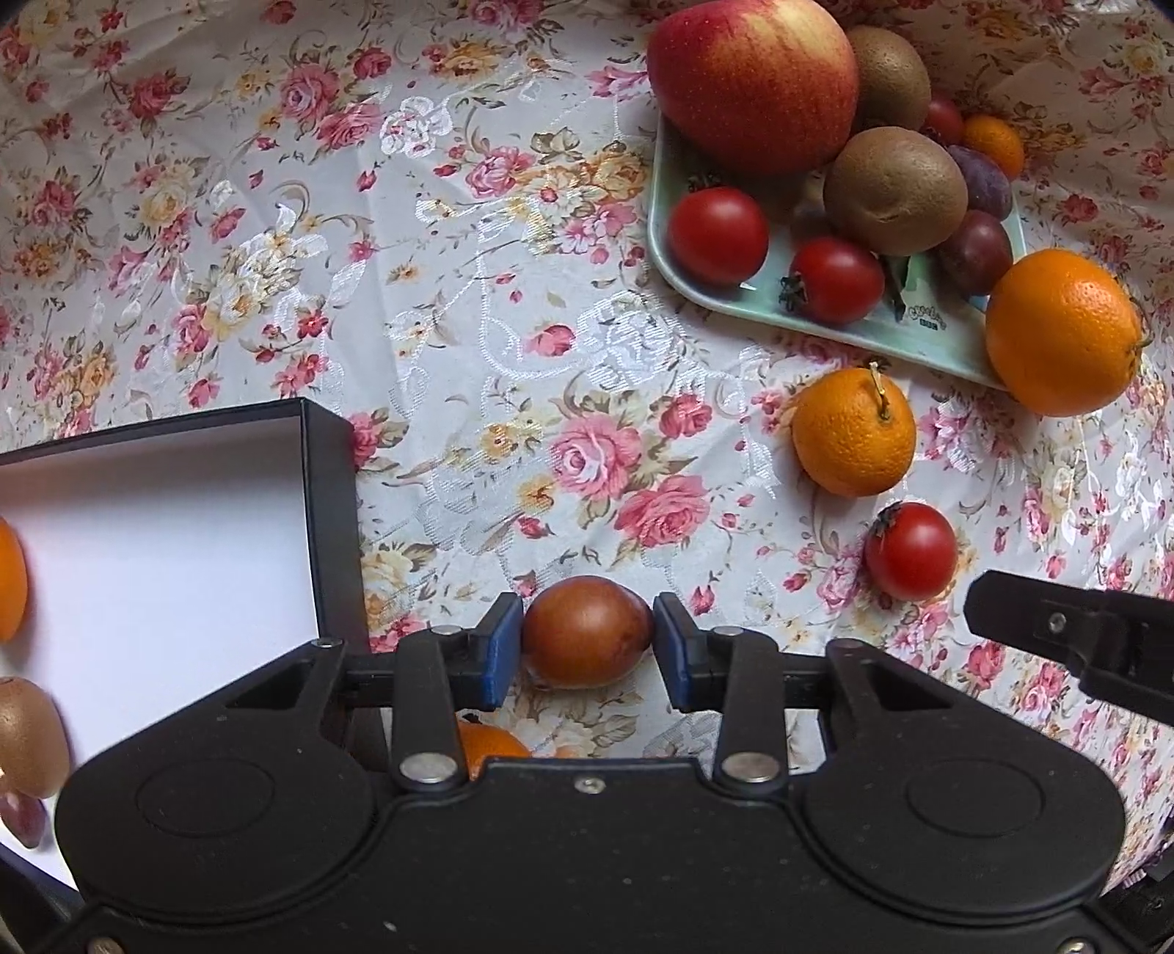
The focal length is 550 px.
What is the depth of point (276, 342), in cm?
17.2
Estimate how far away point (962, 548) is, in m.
0.183
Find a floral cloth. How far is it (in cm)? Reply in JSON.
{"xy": [476, 292], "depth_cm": 17.9}
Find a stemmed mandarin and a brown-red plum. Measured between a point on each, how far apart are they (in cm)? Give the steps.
Stemmed mandarin: pixel (855, 434), depth ≈ 15.2 cm
Brown-red plum: pixel (588, 632), depth ≈ 13.5 cm
Gap across the image ≈ 9.6 cm
Depth gap = 15.2 − 13.5 = 1.7 cm
Distance = √(gap across the image² + depth gap²) = √(9.6² + 1.7²) = 9.7 cm
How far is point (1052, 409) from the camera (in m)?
0.155
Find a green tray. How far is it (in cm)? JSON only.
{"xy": [851, 335], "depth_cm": 17.6}
